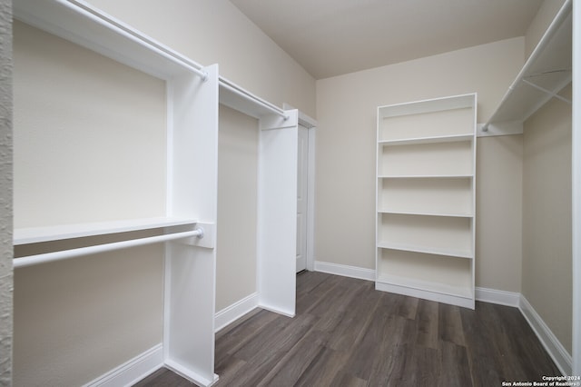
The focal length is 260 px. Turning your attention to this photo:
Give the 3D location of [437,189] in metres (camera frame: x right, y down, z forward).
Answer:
(1.60, -0.04, 2.88)

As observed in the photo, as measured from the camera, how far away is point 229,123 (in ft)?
7.24

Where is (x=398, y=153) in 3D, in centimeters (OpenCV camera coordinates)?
(126, -47, 307)

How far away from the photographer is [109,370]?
55.7 inches

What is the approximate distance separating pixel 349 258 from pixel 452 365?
1725 millimetres

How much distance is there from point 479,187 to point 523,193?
35 cm

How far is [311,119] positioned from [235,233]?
76.3 inches

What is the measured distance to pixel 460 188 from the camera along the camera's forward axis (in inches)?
109

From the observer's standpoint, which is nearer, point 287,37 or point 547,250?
point 547,250

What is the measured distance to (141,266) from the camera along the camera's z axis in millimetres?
1552

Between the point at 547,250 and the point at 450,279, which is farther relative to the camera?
the point at 450,279

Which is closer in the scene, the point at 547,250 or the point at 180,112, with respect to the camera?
the point at 180,112

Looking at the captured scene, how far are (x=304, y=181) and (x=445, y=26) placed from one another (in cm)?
217

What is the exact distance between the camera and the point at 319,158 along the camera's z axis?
362 centimetres

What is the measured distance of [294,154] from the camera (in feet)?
7.59

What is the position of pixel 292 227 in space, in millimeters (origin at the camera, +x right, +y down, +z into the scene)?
(20, 297, 2307)

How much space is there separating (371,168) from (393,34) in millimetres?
1419

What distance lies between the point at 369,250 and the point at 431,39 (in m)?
2.37

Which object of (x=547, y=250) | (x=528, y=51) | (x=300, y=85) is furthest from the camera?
(x=300, y=85)

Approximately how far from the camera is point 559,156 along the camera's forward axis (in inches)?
71.3

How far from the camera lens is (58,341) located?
123 centimetres

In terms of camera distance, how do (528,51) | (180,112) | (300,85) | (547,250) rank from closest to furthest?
(180,112)
(547,250)
(528,51)
(300,85)

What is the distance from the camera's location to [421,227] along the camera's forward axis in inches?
117
